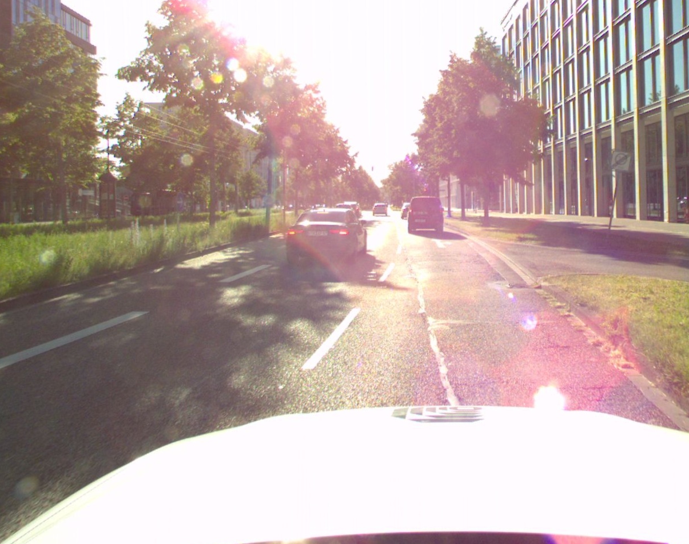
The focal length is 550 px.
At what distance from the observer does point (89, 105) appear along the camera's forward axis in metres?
31.7

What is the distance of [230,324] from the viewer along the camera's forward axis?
7433 millimetres

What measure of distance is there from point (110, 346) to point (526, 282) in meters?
7.27

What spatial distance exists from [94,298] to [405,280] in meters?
5.43

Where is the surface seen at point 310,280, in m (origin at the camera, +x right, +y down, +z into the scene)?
(-0.58, 0.13, 11.32)

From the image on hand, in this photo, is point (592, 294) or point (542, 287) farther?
point (542, 287)

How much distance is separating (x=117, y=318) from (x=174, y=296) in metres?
1.77

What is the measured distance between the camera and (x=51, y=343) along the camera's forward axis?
22.3 feet

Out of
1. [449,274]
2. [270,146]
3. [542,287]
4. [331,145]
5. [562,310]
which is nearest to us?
[562,310]

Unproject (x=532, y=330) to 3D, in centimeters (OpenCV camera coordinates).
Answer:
(226, 68, 647)

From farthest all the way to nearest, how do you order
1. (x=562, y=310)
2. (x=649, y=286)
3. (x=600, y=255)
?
(x=600, y=255) → (x=649, y=286) → (x=562, y=310)

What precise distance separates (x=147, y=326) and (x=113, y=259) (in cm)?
530

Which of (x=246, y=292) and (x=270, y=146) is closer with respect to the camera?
(x=246, y=292)

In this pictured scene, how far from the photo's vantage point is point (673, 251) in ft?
47.6

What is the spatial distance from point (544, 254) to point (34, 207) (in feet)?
239

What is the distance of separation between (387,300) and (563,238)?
13.3 m

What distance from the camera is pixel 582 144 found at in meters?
43.8

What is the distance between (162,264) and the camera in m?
14.4

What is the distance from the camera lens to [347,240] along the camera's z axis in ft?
43.8

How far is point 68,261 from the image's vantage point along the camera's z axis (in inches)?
420

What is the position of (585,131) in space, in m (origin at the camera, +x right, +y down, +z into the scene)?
(20.10, -11.38, 42.70)

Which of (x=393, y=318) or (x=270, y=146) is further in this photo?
(x=270, y=146)

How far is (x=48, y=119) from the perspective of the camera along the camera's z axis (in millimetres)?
30641
